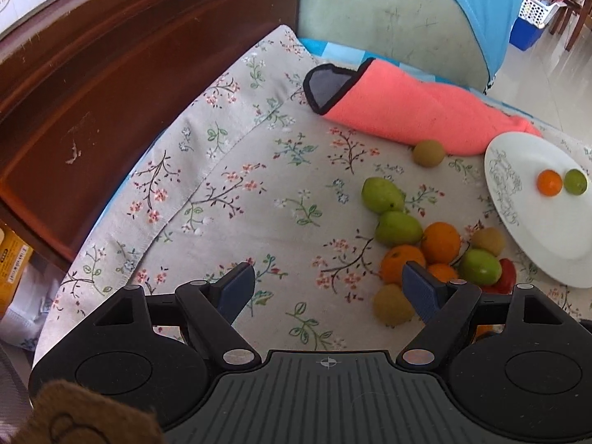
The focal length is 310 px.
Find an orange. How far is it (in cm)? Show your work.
Pixel: (394, 261)
Edges: (381, 278), (418, 249)
Span in pixels = sqrt((418 - 381)**2 + (278 - 249)**2) = 47 px
Physical span ~ 3.4 cm
Depth = focal length * physical span / span in pixels = 310 * 3.4 / 47 = 22.4 cm
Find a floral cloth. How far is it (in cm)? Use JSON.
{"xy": [252, 177], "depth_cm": 26.2}
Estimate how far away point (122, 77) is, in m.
0.180
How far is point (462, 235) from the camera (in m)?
0.248
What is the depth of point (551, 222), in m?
0.263
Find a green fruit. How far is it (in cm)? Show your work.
Pixel: (380, 196)
Edges: (361, 195), (403, 195)
Span in pixels = 403 - 361 = 42 px
Physical span ~ 3.3 cm
Depth = focal length * physical span / span in pixels = 310 * 3.3 / 42 = 24.4 cm
